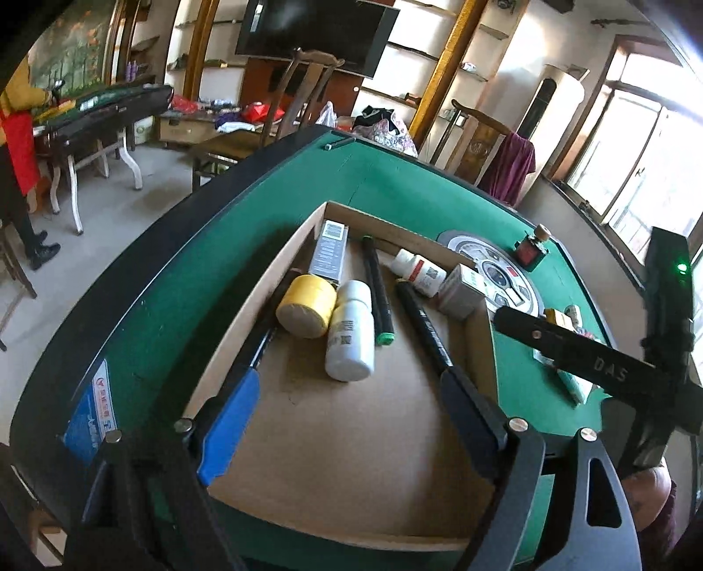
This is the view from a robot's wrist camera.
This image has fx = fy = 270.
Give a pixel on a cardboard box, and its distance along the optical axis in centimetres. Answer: [351, 439], 16.9 centimetres
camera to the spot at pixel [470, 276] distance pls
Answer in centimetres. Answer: 26.4 centimetres
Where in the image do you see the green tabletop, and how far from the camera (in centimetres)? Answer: [157, 283], 20.2 centimetres
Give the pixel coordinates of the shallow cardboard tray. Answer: [246, 316]
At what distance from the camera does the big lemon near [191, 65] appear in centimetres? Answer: Can't see any big lemon
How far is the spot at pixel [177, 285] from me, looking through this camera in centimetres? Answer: 21.0 centimetres
